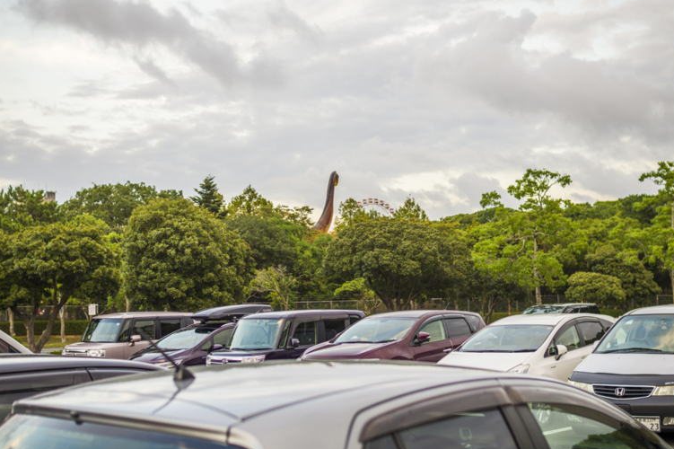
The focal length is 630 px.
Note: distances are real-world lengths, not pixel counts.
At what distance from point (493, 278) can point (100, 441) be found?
45.0 meters

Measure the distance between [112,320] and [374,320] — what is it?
8.53 metres

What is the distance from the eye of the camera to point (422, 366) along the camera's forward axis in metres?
2.78

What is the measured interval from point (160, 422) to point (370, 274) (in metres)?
39.4

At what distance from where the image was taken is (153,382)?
7.45ft

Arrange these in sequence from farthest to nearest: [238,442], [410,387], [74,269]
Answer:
[74,269], [410,387], [238,442]

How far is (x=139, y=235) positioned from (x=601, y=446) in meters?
34.9

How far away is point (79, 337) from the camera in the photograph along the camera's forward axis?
4460 centimetres

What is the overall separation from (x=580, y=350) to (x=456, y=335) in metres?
2.86

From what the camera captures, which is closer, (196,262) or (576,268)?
(196,262)

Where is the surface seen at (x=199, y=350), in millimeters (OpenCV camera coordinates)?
(-3307, 3037, 15065)

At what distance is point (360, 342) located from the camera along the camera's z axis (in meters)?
12.2

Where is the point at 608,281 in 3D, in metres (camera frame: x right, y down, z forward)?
(23.92, 5.03, 55.74)

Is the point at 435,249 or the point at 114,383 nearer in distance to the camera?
the point at 114,383

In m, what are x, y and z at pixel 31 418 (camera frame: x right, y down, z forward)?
(-1.05, 0.67, 2.14)

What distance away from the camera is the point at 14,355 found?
3939mm

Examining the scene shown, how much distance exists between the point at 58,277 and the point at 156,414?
93.0ft

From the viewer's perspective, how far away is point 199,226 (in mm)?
35709

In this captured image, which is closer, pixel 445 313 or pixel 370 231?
pixel 445 313

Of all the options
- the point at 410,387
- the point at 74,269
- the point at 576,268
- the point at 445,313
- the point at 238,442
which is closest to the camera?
the point at 238,442

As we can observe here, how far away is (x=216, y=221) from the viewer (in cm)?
3818

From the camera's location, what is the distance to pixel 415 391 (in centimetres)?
212

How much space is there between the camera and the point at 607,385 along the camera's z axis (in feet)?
27.5
